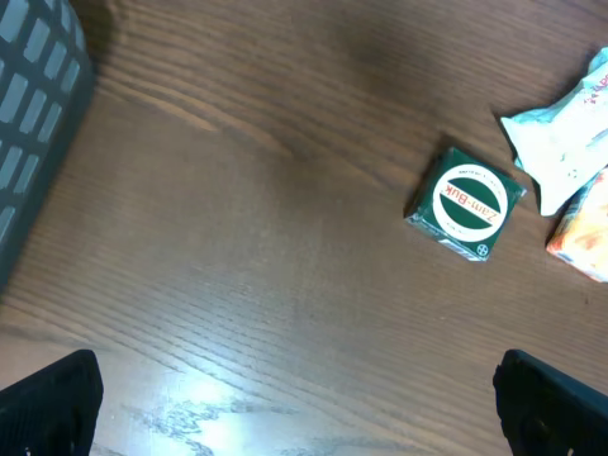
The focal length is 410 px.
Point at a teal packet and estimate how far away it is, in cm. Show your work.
Location: (470, 195)
Edge pixels: (424, 182), (503, 226)
Size in pixels = √((503 − 424)² + (226 − 182)²) = 90 px
Actual size ≈ 6.5 cm
Depth = focal length × actual size ÷ size in pixels = 410 × 6.5 ÷ 90 = 29.6 cm
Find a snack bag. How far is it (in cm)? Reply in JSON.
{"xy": [568, 137], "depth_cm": 30.1}
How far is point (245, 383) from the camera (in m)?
0.305
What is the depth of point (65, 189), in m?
0.309
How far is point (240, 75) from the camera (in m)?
0.322
